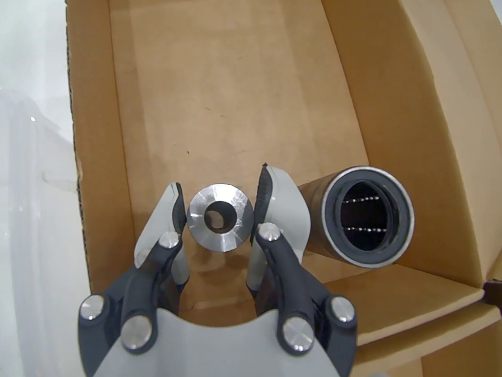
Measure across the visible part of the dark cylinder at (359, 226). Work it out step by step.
Physical size ~ 5.0 cm
Opposite edges: (352, 167), (364, 267)
Size in the image = sqrt((364 - 352)**2 + (267 - 167)**2) = 101 px
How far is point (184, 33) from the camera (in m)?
0.188
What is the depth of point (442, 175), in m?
0.126
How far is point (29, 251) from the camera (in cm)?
16.2
